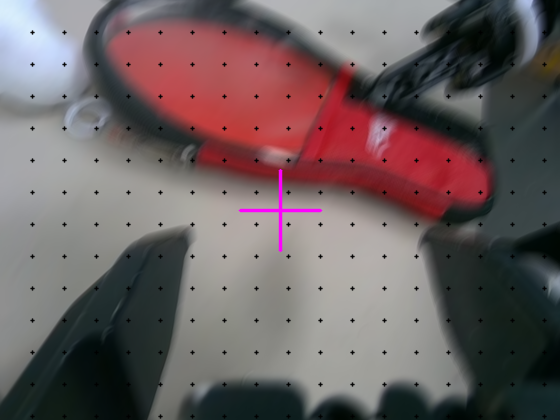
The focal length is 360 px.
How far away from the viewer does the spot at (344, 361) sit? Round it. approximately 6 inches
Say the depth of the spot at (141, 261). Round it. approximately 3 inches
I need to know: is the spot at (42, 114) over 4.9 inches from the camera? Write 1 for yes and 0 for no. 1
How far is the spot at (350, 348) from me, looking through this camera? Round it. approximately 6 inches
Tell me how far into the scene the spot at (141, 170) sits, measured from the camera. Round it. approximately 7 inches
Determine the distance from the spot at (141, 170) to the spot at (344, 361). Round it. approximately 5 inches
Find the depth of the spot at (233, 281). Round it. approximately 6 inches
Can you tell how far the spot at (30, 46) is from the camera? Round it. approximately 6 inches
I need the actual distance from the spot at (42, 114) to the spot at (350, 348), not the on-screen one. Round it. approximately 7 inches
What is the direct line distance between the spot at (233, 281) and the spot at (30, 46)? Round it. approximately 5 inches
